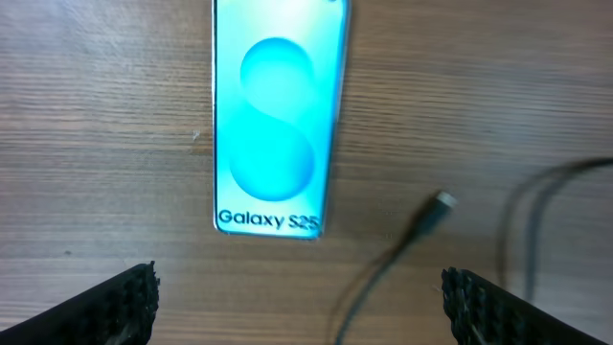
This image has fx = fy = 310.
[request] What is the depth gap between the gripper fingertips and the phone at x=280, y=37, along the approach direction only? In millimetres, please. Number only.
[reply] 114
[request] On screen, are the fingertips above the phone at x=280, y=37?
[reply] no
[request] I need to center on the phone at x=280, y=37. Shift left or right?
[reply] left
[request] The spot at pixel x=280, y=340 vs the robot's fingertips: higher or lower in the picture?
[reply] lower
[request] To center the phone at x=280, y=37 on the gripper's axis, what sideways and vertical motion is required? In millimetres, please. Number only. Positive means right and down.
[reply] (-14, -64)
